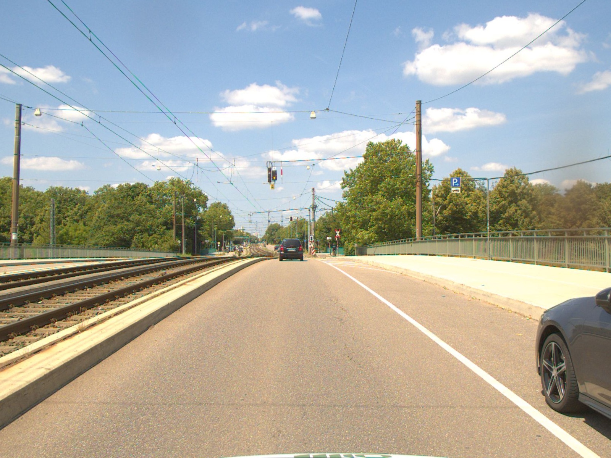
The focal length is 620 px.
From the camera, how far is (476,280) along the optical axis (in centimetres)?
1630

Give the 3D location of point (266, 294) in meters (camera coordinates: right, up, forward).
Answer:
(-0.95, -1.52, 15.04)

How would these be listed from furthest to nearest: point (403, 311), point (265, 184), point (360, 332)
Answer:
point (265, 184)
point (403, 311)
point (360, 332)

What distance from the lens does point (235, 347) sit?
8.07 m

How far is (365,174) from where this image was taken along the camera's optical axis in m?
77.7

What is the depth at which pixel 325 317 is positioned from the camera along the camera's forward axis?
35.9 ft

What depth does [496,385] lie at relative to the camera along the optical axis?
19.9 feet

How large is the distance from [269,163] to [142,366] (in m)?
40.8

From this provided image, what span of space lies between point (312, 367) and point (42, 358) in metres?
2.85

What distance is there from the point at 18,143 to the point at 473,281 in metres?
41.4

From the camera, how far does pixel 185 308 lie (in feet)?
39.7

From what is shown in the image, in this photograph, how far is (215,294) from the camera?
1495cm

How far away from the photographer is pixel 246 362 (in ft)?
23.6

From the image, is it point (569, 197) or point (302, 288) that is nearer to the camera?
point (302, 288)

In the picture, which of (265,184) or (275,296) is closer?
(275,296)

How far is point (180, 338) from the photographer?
866cm

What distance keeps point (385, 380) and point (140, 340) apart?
372 cm

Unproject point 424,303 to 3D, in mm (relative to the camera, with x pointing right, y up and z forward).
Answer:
(2544, -1521, 13176)

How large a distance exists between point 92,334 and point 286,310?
472 cm

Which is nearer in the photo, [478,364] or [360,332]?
[478,364]

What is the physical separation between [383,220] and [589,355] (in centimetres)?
7002

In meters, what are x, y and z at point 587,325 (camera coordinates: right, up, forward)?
(2.24, -0.73, 4.89)

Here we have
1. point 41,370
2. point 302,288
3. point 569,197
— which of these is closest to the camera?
point 41,370
